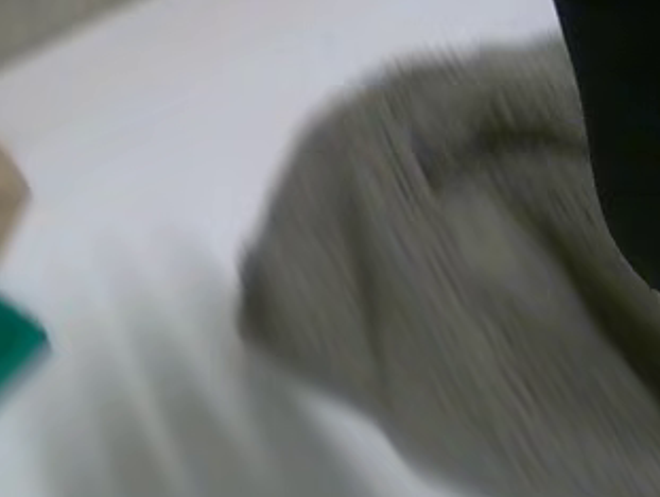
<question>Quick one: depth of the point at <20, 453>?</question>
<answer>Around 29.7 cm.</answer>
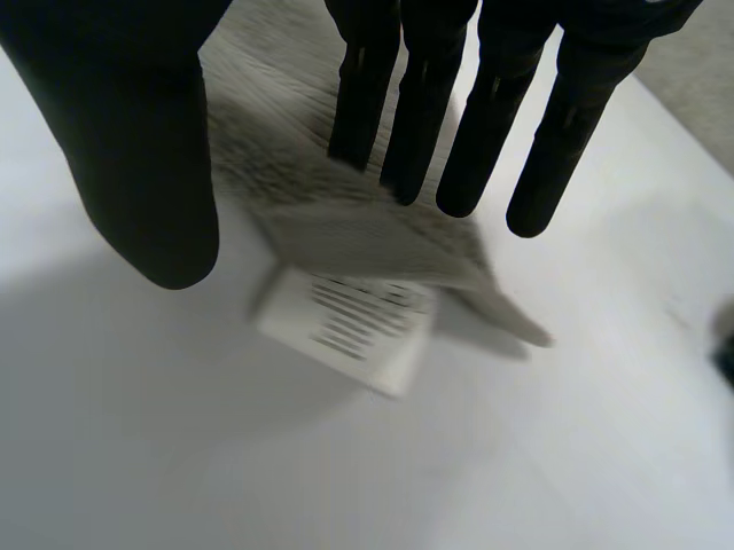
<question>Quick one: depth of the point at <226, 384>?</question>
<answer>Around 12.6 cm.</answer>
